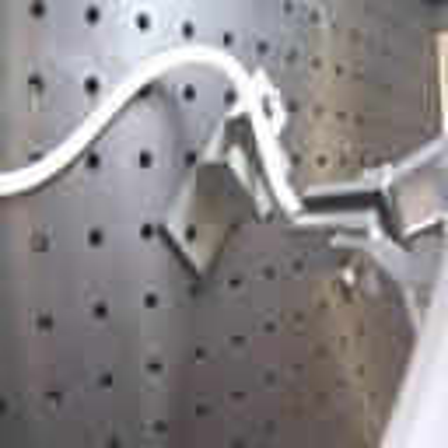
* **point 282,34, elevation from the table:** 0.0 in
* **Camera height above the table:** 6.2 in
